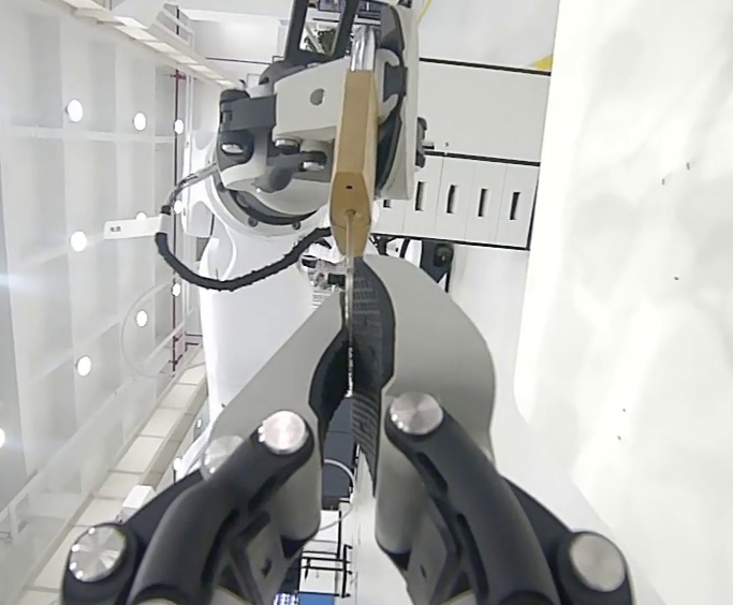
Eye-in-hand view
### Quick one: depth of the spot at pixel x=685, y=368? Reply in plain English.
It's about 0.29 m away.

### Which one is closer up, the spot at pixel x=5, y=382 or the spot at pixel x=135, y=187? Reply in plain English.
Looks like the spot at pixel x=5, y=382.

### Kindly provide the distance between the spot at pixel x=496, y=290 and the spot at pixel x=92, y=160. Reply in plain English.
roughly 4.25 m

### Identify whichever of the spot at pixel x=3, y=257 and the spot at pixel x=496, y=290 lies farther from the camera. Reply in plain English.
I think the spot at pixel x=3, y=257.

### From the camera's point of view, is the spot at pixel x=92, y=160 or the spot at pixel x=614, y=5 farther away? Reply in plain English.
The spot at pixel x=92, y=160 is more distant.

